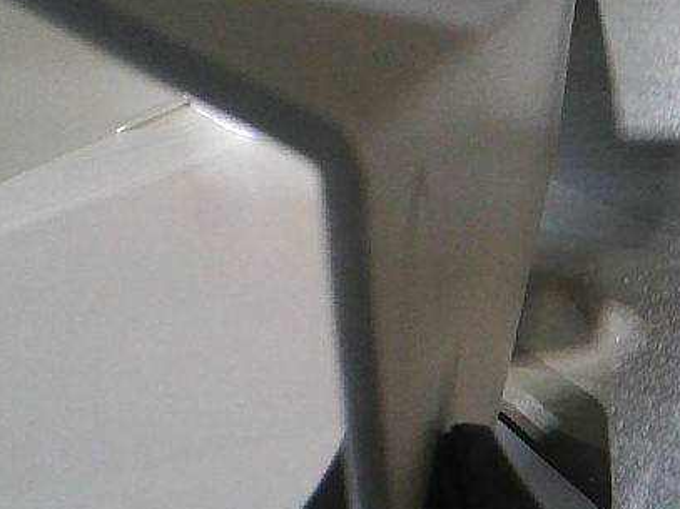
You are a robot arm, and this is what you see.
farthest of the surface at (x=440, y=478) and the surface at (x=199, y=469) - The surface at (x=199, y=469).
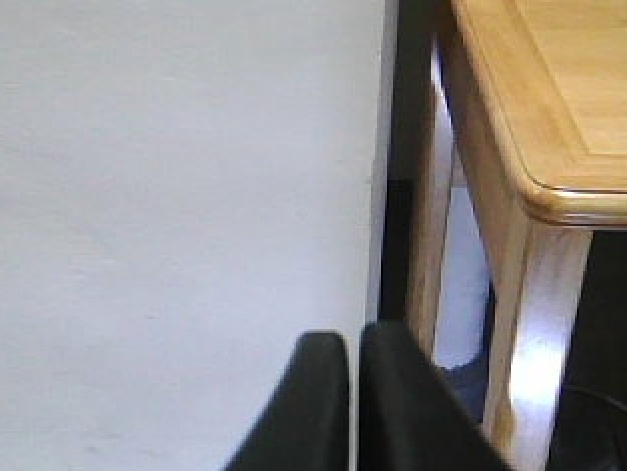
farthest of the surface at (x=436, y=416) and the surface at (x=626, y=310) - The surface at (x=626, y=310).
